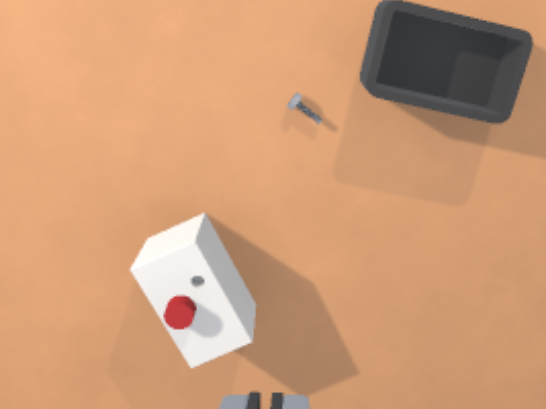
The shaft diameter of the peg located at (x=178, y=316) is 1.9 cm.
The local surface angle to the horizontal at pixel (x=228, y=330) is 0 degrees.
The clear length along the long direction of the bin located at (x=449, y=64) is 8.5 cm.
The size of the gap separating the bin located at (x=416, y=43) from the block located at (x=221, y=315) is 14.4 cm.
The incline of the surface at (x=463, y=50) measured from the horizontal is 0 degrees.
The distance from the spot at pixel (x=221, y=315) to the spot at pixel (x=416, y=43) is 22.3 cm.
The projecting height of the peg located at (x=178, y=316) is 1.1 cm.
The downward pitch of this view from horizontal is 71 degrees.
